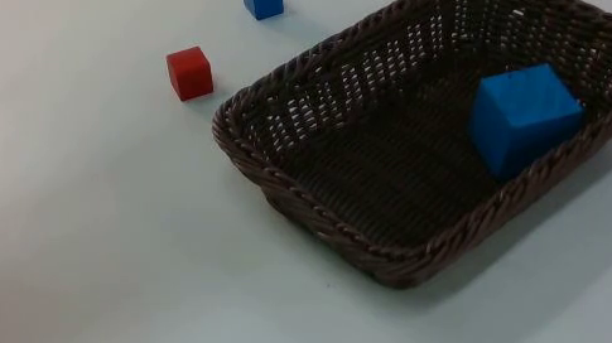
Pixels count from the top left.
Which one is closer up, the small blue cube at (526, 112) or the brown wicker basket? the small blue cube
Across, is the small red cube at (189, 68) bigger than 7cm? no
The small red cube at (189, 68) — depth? around 61.8cm
How far apart are the brown wicker basket at (350, 136) and the small red cube at (189, 68) in real space, point to point? around 14.4cm
